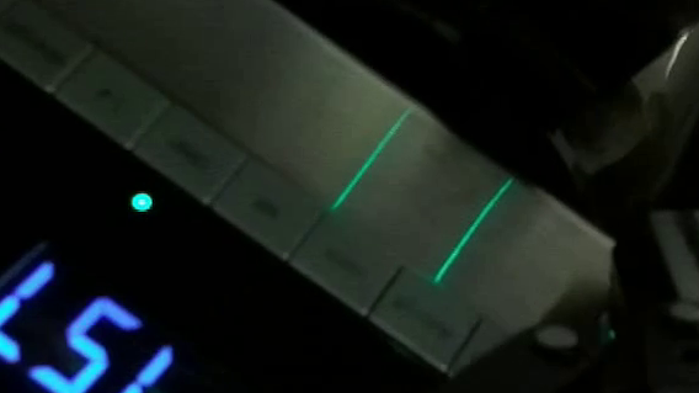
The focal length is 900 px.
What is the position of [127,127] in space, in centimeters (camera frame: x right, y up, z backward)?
(-3.6, 1.2, -16.0)

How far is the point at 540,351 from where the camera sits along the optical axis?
115 millimetres

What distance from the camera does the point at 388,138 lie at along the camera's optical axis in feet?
0.555

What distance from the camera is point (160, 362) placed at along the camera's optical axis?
14.8 cm

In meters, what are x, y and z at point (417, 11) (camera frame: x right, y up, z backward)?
(0.016, 0.044, -0.213)

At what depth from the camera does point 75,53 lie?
16.5cm

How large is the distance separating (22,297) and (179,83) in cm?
4.4

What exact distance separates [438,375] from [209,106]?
6.2 cm

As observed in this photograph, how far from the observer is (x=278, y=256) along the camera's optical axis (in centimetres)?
15.4

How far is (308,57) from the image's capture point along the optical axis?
174 millimetres

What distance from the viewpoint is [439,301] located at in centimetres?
15.5

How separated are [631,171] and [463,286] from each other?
0.090m

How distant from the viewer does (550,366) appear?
0.369ft

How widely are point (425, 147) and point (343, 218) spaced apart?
0.88 inches

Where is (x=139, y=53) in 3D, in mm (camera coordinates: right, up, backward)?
(-36, 25, -168)

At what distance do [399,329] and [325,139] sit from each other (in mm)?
38

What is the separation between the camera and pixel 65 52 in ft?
0.543
